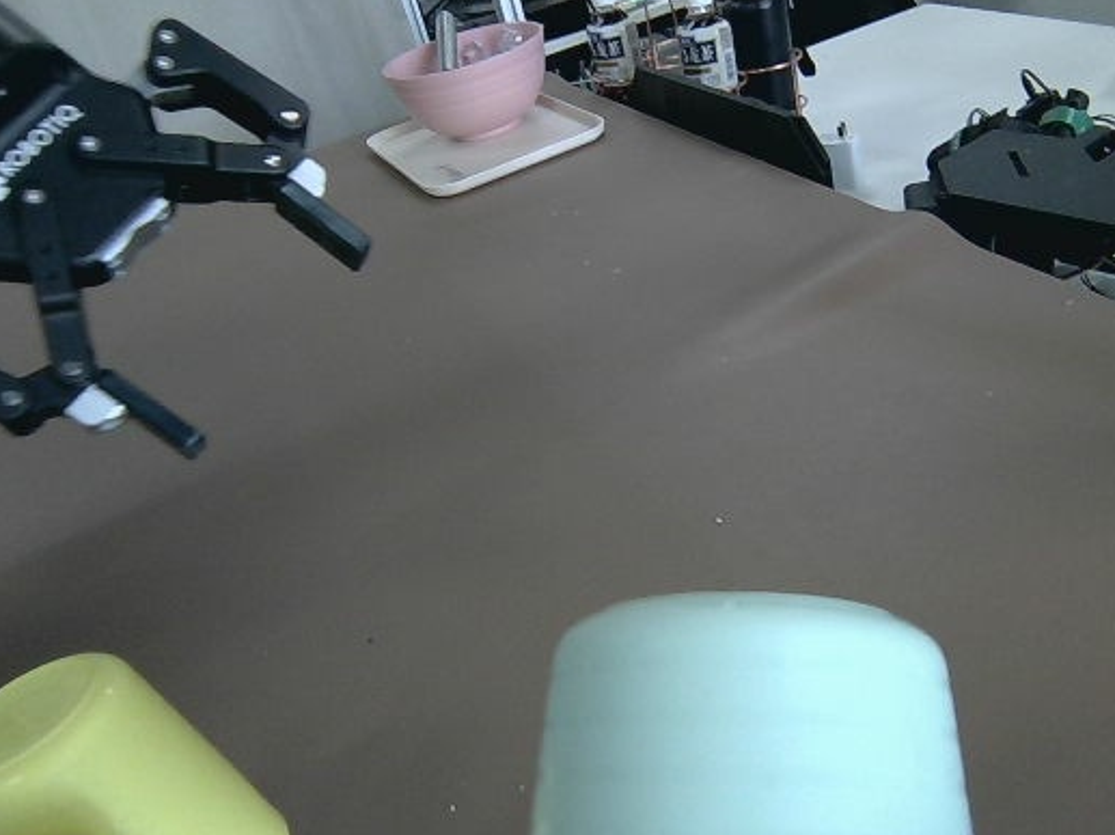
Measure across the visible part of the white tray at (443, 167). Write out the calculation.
Physical span ≈ 25.6 cm
Edge pixels: (393, 165), (603, 124)
Span in the image = √((603 − 393)² + (165 − 124)²) = 214 px
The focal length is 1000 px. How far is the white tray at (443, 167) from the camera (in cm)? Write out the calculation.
Depth = focal length × physical span ÷ span in the image = 1000 × 25.6 ÷ 214 = 119.6 cm
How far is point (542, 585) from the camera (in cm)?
52.1
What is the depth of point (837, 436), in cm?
57.0
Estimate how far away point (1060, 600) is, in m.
0.436
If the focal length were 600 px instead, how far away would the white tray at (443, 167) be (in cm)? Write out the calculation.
Depth = focal length × physical span ÷ span in the image = 600 × 25.6 ÷ 214 = 71.8 cm
